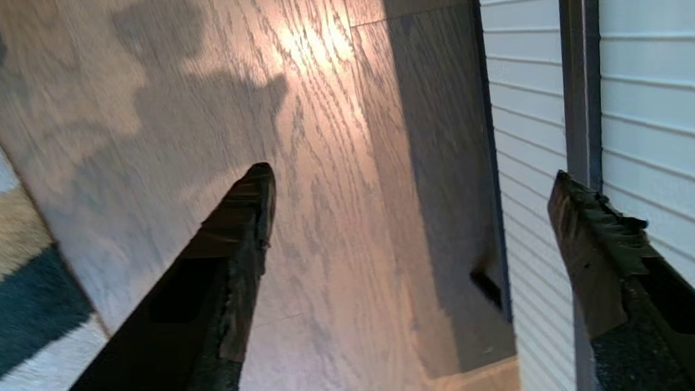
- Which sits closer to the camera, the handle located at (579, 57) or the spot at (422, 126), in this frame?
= handle located at (579, 57)
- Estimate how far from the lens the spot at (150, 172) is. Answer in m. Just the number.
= 0.487
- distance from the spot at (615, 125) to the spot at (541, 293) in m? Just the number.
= 0.187
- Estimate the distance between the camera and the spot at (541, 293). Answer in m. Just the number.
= 0.386
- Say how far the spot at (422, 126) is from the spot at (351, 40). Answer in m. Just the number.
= 0.123
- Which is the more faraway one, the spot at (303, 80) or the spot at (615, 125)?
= spot at (303, 80)
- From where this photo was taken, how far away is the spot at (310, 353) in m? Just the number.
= 0.588
